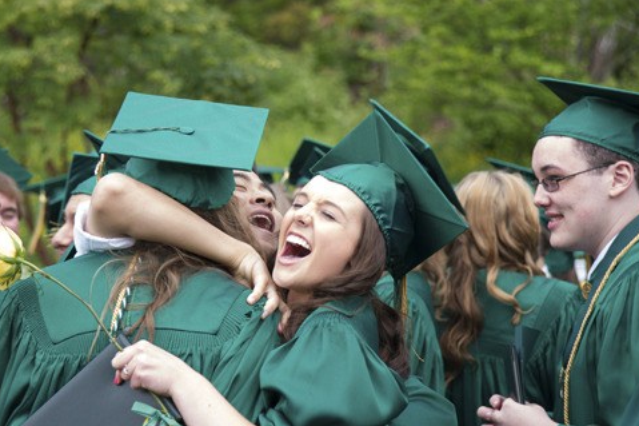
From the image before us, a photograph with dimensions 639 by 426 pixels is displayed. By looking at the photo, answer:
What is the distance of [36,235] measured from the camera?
645 cm

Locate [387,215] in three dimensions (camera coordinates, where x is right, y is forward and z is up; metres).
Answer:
(0.21, 2.83, -0.01)

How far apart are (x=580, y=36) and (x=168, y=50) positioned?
573cm

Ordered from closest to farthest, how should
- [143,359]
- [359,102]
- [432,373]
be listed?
[143,359] < [432,373] < [359,102]

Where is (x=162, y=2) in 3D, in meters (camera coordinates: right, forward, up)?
(-1.65, 9.53, 2.21)

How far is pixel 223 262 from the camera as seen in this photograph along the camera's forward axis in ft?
9.35

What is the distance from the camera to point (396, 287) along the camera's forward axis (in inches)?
123

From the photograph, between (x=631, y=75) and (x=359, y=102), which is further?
(x=359, y=102)

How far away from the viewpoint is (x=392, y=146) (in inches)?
116

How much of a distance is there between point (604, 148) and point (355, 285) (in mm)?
1258

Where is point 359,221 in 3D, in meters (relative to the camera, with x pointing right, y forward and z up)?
(0.12, 2.80, -0.02)

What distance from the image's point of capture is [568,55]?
42.4 feet

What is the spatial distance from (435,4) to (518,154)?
2373 millimetres

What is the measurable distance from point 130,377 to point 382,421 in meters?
0.71

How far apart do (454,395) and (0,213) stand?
2.80 meters

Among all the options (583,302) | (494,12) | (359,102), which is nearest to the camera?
(583,302)

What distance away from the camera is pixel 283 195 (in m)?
5.05

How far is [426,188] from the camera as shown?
2.90 m

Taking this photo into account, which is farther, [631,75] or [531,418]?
[631,75]

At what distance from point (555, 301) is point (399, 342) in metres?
2.02

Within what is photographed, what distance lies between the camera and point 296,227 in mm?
2827

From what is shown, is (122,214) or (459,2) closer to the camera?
(122,214)

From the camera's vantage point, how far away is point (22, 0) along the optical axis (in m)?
8.87
